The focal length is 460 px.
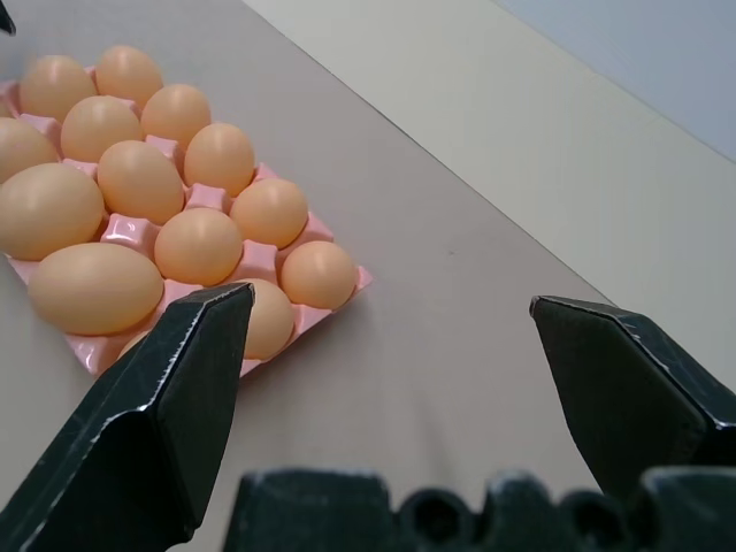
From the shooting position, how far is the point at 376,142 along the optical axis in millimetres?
369

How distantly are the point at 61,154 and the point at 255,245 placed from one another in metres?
0.121

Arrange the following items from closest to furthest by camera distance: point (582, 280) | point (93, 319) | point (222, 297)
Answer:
point (222, 297) < point (93, 319) < point (582, 280)

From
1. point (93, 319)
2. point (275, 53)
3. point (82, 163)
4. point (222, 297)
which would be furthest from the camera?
point (275, 53)

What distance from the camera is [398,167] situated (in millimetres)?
353

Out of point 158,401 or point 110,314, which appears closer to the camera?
point 158,401

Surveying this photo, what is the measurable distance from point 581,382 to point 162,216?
0.687ft

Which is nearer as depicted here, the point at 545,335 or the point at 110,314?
the point at 545,335

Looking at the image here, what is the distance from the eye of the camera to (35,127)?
243 millimetres

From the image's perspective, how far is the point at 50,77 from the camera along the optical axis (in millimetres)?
254

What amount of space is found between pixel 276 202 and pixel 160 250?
62 mm

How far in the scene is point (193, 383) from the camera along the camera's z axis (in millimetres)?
66

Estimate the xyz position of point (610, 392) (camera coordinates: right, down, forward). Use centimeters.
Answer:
(4.0, 1.9, 7.3)

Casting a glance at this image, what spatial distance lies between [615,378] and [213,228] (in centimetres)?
18.1

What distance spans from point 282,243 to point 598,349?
184 mm

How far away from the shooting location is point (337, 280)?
0.726 ft

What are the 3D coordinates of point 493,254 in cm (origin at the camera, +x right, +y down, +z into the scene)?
(9.1, -1.4, 31.3)

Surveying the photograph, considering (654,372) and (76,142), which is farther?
(76,142)

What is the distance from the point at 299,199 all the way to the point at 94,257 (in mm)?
102

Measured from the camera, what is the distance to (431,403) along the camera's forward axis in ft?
0.751

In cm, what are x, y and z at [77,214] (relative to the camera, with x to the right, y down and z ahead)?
(-12.6, -2.7, 19.9)

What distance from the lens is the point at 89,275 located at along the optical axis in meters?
0.178

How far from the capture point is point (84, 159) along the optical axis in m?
0.236
